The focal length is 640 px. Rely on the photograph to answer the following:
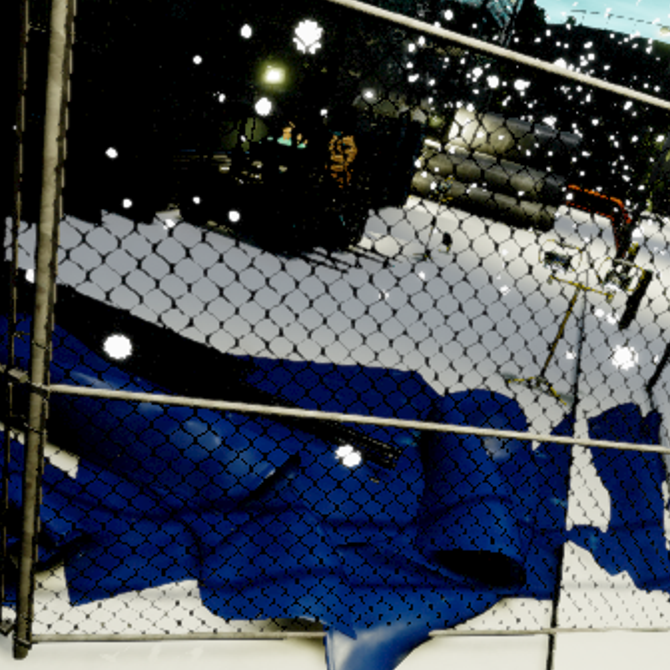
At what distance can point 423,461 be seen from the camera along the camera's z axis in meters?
5.60

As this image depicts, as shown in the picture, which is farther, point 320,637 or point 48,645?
point 320,637

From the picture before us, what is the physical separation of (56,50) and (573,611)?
14.0 feet

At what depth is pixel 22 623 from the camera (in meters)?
2.94

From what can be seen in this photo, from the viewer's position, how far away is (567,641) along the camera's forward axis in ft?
12.7

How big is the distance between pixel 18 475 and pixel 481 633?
2921mm

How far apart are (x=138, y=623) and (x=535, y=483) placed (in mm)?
3717

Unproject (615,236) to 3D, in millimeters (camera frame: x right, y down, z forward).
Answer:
(11950, -4065, 27762)

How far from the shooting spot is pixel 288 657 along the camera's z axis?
135 inches

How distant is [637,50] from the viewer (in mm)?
52055

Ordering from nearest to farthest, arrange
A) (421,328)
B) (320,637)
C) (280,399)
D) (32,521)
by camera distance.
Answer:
(32,521) < (320,637) < (280,399) < (421,328)

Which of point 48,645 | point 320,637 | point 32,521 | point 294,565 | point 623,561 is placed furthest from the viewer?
point 623,561

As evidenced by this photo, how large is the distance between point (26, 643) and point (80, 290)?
17.9ft

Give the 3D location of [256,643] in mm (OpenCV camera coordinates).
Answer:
(-447, 1753, 3471)

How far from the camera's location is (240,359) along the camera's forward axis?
21.6 feet

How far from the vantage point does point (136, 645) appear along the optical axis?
3.27m

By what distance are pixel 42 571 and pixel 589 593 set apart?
3616 mm

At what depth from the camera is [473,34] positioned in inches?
1234

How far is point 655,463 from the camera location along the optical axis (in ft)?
20.5

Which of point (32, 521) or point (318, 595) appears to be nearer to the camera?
point (32, 521)

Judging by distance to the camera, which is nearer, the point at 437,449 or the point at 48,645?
the point at 48,645

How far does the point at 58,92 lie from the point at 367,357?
614 cm

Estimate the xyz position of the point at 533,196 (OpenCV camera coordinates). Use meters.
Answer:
(7.35, -5.01, 24.23)
